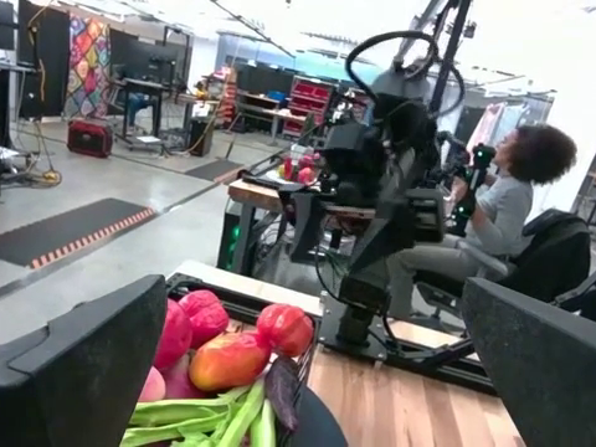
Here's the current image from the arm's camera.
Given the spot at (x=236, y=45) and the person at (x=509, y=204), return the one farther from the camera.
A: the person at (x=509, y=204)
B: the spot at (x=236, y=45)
B: the spot at (x=236, y=45)
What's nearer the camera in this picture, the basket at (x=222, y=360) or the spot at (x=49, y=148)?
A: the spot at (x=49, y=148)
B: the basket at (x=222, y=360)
B: the basket at (x=222, y=360)
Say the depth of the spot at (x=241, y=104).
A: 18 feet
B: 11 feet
A: 18 feet
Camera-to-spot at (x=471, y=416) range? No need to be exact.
2 feet
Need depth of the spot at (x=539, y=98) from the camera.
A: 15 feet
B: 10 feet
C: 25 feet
A: 15 feet
